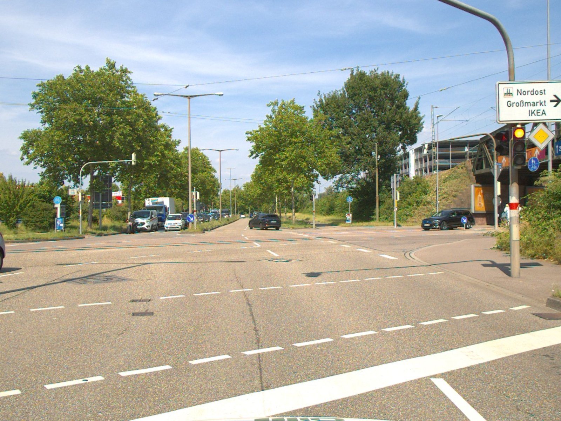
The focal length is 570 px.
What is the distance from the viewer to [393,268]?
14.6 metres

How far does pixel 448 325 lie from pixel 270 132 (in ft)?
173

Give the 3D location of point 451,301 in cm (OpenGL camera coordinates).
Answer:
(281, -143, -939)

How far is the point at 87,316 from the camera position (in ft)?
26.3

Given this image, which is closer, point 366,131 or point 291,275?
point 291,275

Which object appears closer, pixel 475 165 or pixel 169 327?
pixel 169 327

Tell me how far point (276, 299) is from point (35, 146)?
39570 millimetres

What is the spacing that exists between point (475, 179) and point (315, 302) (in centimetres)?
5430

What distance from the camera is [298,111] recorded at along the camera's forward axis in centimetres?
5934

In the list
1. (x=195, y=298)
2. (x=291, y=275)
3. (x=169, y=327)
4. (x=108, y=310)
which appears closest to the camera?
(x=169, y=327)

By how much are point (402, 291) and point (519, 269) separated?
4.91m

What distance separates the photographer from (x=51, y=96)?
44.1 meters

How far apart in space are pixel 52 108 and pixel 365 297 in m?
41.2

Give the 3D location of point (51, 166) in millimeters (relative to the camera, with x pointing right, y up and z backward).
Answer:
(-18861, 3427, -46291)

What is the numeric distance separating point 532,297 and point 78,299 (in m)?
7.79

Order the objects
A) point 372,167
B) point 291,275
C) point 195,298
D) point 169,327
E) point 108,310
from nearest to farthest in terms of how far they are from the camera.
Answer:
1. point 169,327
2. point 108,310
3. point 195,298
4. point 291,275
5. point 372,167

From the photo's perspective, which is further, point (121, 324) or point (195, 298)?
point (195, 298)

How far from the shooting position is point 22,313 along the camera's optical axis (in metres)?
8.26

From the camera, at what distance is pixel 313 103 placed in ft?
232

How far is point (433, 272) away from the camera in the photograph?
13.8 m

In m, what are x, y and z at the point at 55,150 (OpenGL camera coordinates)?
(-17.33, 4.40, -43.35)

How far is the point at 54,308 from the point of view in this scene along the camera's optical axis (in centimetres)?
864

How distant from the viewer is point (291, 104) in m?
60.6
